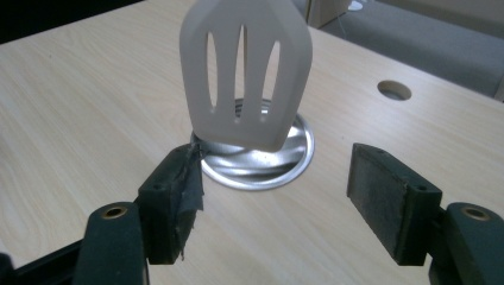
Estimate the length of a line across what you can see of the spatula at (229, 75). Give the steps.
True size ≈ 7.3 cm
Edges: (183, 75), (307, 75)
Size in pixels = 307 - 183 = 124 px
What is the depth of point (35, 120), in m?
0.327
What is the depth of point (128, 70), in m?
0.398
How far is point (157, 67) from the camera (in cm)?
40.6
